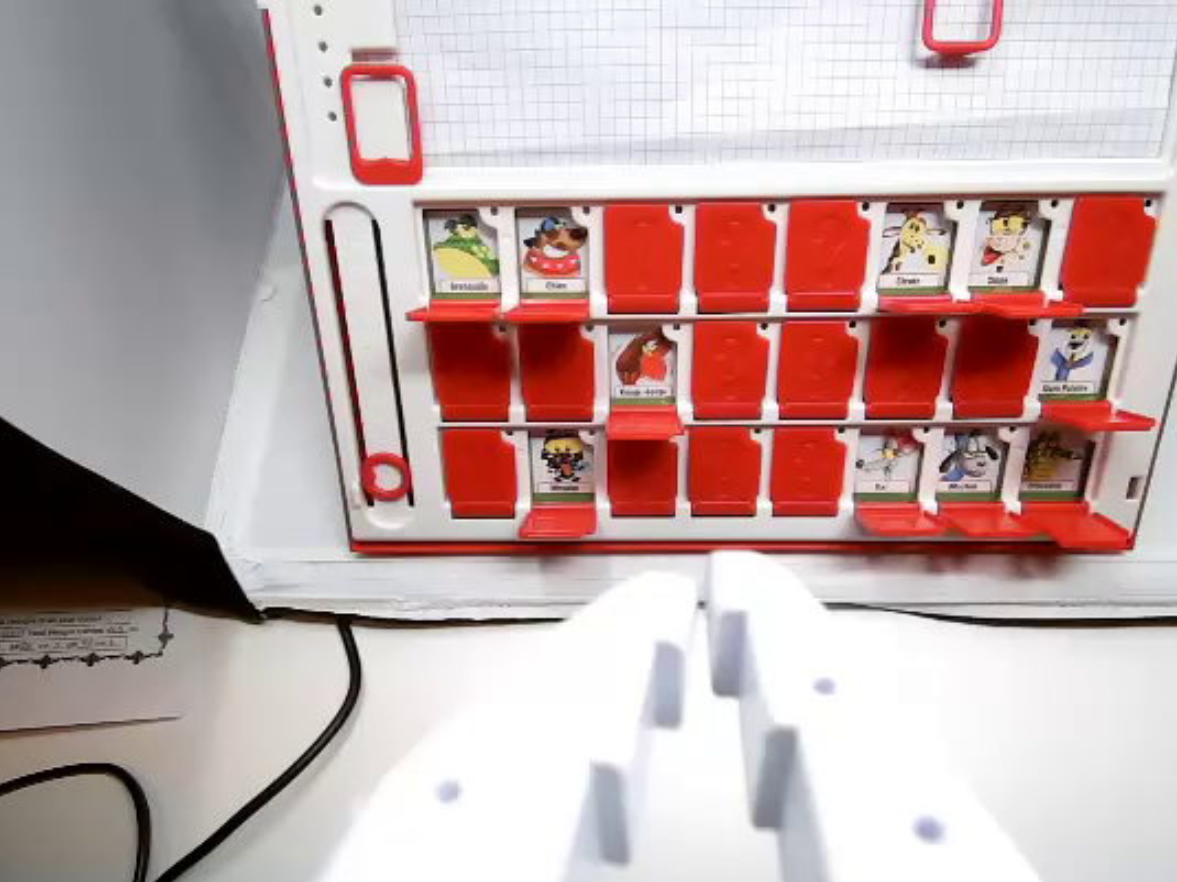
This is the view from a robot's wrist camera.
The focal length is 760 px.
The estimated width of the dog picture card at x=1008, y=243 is 2cm.
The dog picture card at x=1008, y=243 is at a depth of 26cm.
